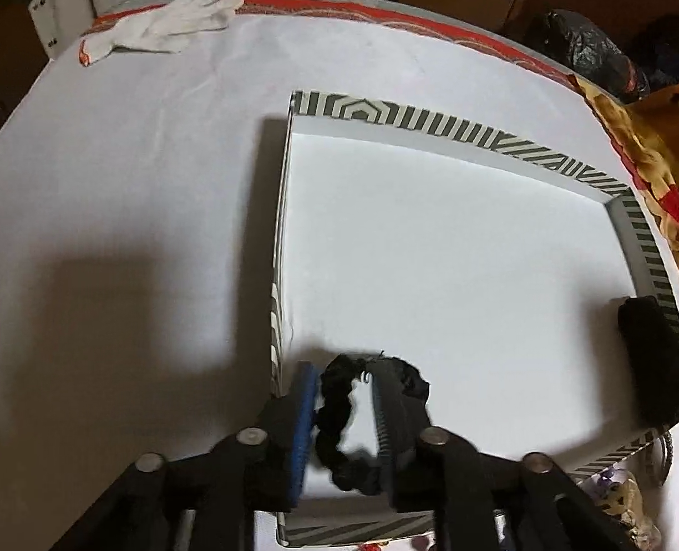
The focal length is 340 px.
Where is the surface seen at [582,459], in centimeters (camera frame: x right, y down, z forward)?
(15.7, 11.9, 15.5)

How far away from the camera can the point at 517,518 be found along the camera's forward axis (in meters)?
0.052

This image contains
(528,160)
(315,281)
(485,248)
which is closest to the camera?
(315,281)

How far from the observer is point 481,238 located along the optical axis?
20.6cm

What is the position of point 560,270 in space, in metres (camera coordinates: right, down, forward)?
(0.162, -0.005, 0.213)

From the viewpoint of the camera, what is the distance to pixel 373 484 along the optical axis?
124mm

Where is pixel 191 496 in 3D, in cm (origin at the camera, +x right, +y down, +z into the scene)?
(-3.4, 5.0, 6.0)

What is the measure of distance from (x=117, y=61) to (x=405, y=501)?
0.380 m

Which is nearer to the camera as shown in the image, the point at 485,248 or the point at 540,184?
the point at 485,248

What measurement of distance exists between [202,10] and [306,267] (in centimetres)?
33.6

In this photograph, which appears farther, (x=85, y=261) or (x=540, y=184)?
(x=540, y=184)

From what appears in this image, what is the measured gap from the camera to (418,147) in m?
0.224

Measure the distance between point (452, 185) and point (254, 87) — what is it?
0.167 metres

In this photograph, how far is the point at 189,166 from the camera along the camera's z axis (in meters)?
0.188

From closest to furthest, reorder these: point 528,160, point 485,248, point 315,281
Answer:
point 315,281
point 485,248
point 528,160

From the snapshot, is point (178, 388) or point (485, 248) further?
point (485, 248)

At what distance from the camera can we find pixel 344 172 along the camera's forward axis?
0.204 m

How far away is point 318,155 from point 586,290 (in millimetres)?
220

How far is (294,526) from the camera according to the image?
10.8 centimetres

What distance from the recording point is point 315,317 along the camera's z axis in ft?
0.532

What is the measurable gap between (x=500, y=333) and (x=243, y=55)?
299 millimetres

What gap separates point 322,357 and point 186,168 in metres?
0.138

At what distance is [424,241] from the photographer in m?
0.194
